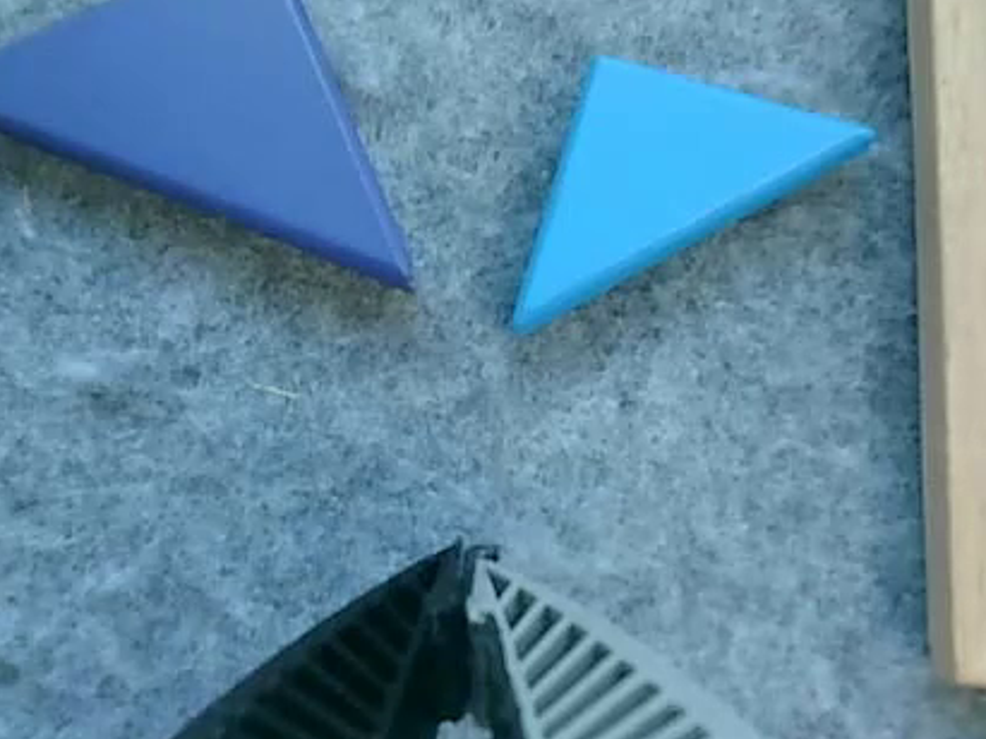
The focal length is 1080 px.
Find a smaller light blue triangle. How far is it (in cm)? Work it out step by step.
Pixel: (670, 157)
Edges: (600, 57), (697, 240)
Apparent size = √((697 - 600)² + (240 - 57)²) = 207 px
Real size ≈ 2.4 cm
Distance from the camera = focal length × real size / apparent size = 1080 × 2.4 / 207 = 12.5 cm
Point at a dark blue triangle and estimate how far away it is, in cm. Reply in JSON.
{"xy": [190, 85], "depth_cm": 13.0}
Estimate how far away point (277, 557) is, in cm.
13.5
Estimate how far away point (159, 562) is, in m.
0.136
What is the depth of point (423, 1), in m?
0.139
